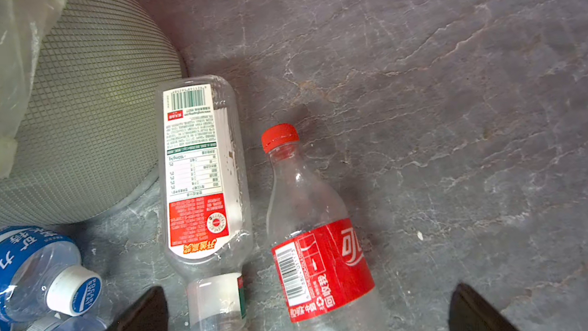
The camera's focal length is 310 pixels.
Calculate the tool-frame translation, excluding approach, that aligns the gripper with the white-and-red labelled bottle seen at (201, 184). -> 73 mm to the left, 49 mm down
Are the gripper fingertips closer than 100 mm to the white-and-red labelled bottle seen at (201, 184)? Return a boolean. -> False
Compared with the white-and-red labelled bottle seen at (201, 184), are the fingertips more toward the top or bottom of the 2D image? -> Bottom
